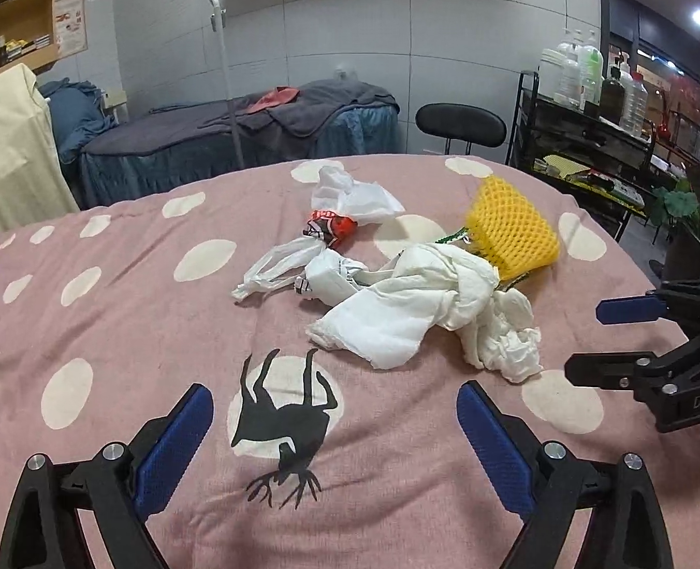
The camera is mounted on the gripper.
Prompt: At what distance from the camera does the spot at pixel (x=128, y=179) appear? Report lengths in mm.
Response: Somewhere near 1054 mm.

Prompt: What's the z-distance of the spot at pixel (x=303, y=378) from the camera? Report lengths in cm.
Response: Approximately 17.7 cm.

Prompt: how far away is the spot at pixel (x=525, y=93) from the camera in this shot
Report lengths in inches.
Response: Looks like 28.3 in.

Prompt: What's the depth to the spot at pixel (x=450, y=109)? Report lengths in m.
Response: Estimated at 0.934 m.

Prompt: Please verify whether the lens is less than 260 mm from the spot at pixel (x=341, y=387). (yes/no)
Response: yes

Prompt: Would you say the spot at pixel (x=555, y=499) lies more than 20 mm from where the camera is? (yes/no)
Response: yes

